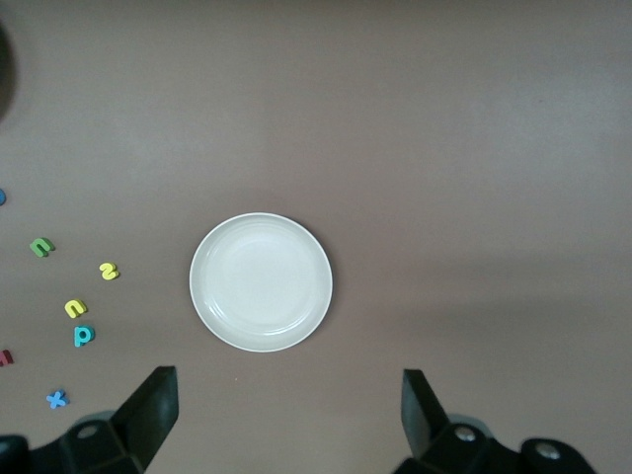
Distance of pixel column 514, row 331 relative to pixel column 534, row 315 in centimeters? 3.6 cm
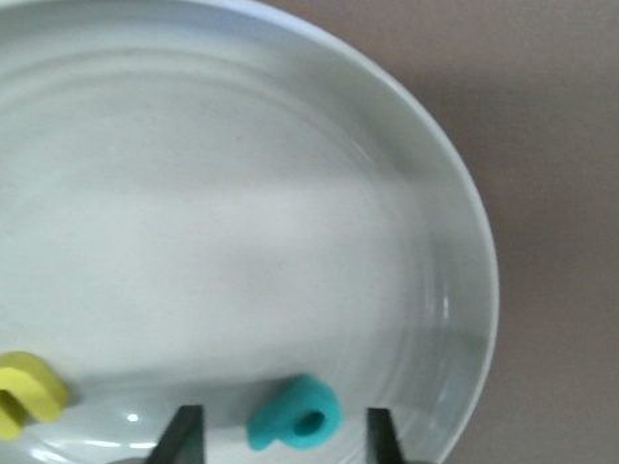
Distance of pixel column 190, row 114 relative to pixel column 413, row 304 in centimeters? 9.1 cm
